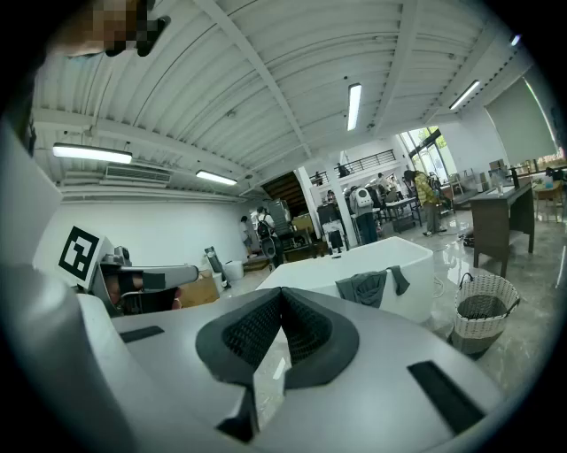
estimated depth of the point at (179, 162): 212 cm
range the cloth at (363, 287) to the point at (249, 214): 529 cm
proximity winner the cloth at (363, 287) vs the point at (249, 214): the cloth at (363, 287)
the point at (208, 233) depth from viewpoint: 355 cm
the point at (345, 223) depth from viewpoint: 339 cm
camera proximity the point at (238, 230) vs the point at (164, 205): the point at (164, 205)
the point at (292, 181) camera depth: 463 cm
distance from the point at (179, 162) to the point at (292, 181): 348 cm
